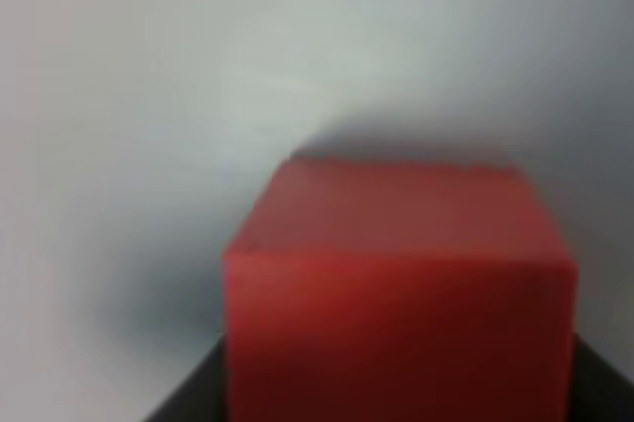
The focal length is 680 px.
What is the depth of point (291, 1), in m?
0.109
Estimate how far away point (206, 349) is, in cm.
12.6
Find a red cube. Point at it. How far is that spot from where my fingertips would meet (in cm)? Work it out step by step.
Where the fingertips would meet: pixel (386, 349), depth: about 12.0 cm
Red cube: pixel (399, 284), depth: about 8.4 cm
Forward = object depth - fingertip depth = 8.4 - 12.0 = -3.6 cm
Right of the fingertips: about 0.0 cm
Down from the fingertips: about -1.7 cm
Distance = sqrt(forward^2 + right^2 + down^2) = sqrt((-3.6)^2 + 0.0^2 + (-1.7)^2) = 4.0 cm
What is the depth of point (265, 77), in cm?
11.2
